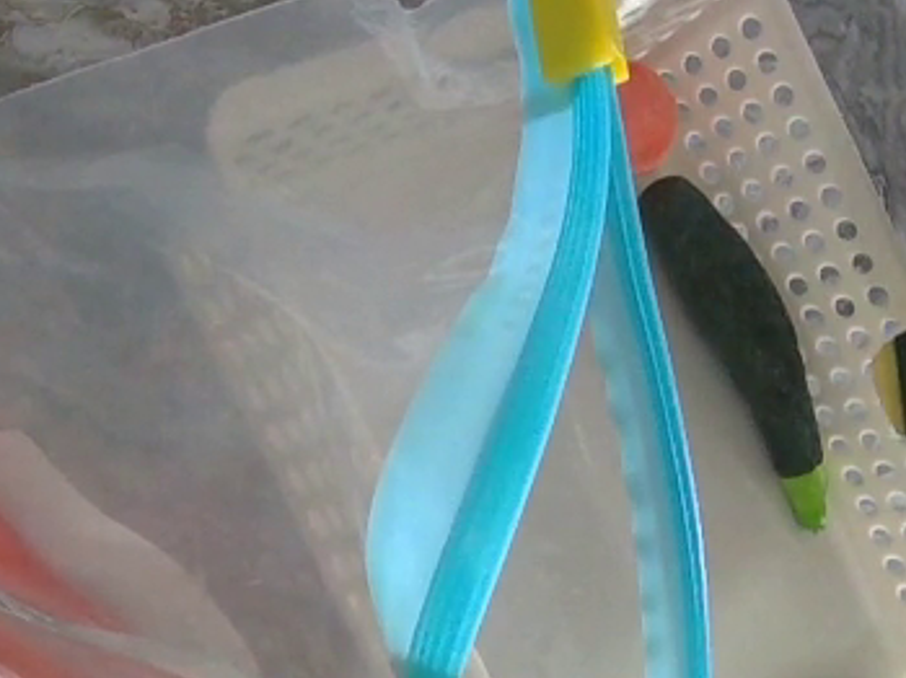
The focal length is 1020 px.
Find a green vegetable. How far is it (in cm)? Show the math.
Pixel: (726, 291)
Endpoints: (665, 180), (825, 476)
Apparent size = √((825 - 665)² + (476 - 180)²) = 336 px
True size ≈ 14.8 cm
Distance from the camera = focal length · true size / apparent size = 1020 · 14.8 / 336 = 44.9 cm
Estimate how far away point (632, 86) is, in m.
0.403
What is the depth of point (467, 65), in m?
0.391
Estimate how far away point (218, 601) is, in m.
0.319
